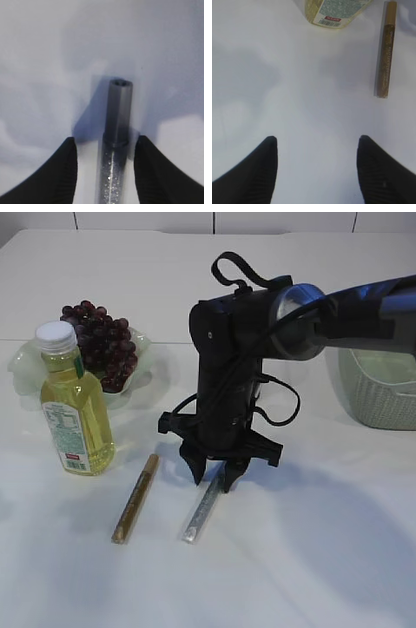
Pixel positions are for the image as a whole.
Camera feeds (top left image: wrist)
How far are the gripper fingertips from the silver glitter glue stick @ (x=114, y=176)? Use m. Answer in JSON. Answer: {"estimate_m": 0.019}
